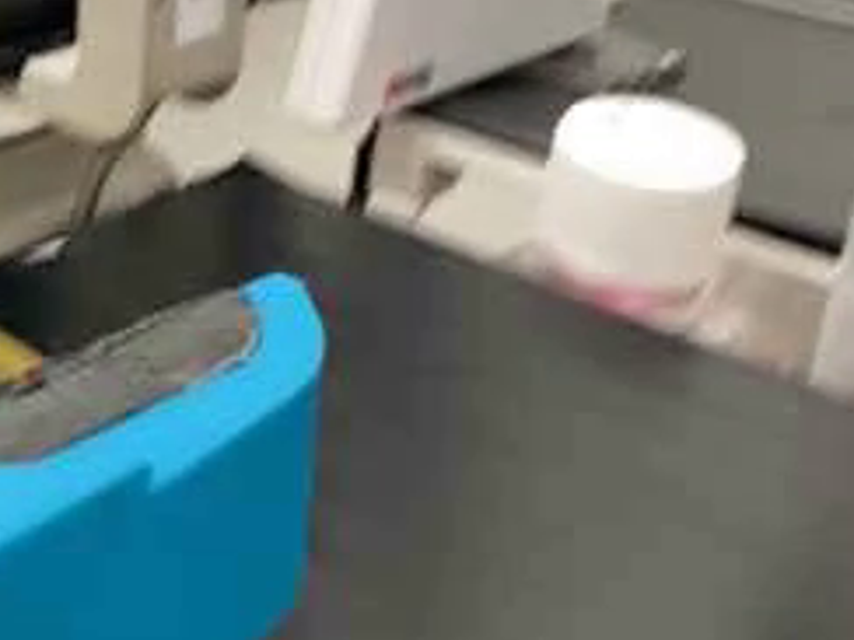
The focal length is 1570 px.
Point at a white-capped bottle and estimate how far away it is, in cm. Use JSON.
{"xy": [645, 183], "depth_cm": 32.5}
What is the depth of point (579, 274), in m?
0.338
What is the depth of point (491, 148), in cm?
43.7
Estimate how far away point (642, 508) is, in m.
0.251
